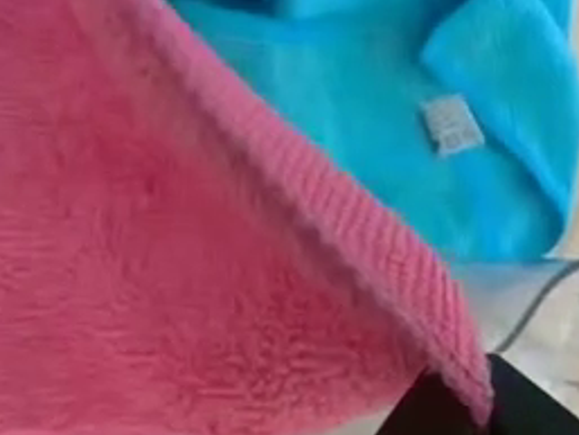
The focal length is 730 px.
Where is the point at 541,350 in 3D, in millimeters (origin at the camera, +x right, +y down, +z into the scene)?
(118, 62, 325)

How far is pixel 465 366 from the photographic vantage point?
0.307 feet

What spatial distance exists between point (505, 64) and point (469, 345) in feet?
0.653

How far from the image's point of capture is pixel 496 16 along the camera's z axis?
25.4 centimetres

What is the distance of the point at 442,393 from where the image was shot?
3.42 inches

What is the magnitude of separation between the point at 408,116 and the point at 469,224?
51mm

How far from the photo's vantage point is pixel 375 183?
10.53 inches

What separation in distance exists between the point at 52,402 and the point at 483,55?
18.9 centimetres

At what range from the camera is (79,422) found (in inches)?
6.12

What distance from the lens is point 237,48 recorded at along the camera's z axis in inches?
8.18

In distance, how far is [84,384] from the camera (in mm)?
155

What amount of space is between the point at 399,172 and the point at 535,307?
10.8cm

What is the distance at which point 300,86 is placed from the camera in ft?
0.759

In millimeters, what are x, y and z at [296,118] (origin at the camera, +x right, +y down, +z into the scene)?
(3, -30, 228)

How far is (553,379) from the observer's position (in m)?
0.329

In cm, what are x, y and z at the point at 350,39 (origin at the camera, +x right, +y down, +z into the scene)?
(2.2, -6.3, 26.1)
